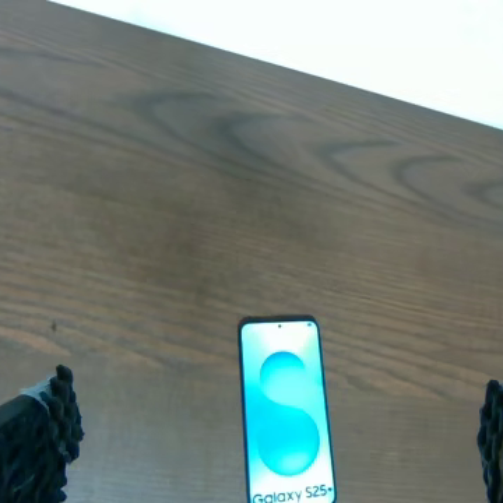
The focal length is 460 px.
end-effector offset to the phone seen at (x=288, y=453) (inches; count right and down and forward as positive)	0.1, 9.7, 7.7
